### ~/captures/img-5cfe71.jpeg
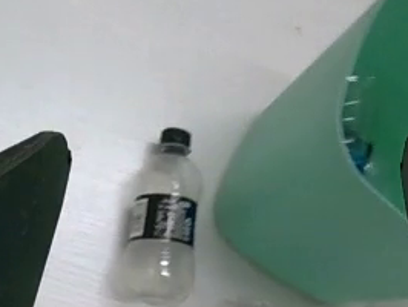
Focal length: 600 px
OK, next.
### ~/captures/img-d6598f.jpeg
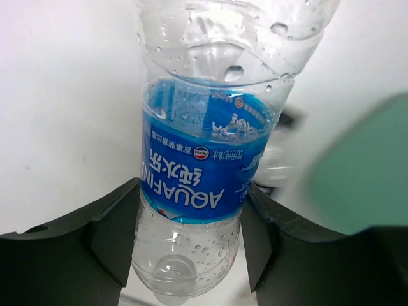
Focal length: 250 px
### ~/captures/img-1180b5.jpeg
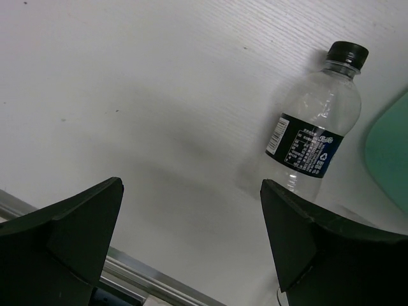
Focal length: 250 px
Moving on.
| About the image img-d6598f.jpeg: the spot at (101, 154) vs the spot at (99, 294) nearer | The spot at (99, 294). |
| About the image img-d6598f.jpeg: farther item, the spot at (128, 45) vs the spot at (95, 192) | The spot at (95, 192). |
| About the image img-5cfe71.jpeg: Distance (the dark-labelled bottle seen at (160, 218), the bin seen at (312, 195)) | 152 mm. |
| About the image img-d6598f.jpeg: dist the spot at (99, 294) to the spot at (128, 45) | 243 mm. |
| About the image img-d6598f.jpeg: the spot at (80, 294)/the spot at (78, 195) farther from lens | The spot at (78, 195). |
